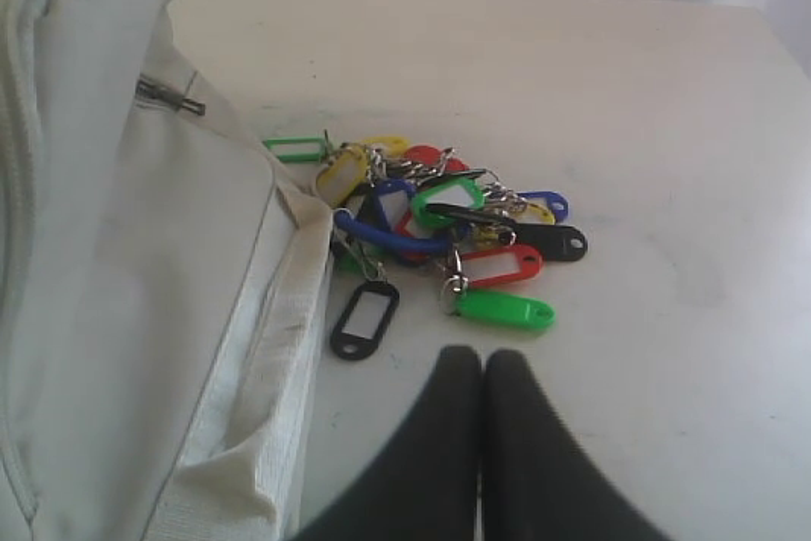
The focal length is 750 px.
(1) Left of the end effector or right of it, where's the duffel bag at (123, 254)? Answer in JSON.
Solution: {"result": "left"}
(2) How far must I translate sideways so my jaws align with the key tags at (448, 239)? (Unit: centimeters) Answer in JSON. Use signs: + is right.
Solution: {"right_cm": -1.5}
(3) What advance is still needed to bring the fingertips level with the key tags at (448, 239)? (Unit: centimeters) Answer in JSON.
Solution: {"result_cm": 24.3}
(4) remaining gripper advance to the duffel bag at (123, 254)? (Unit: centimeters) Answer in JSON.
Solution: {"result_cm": 14.8}
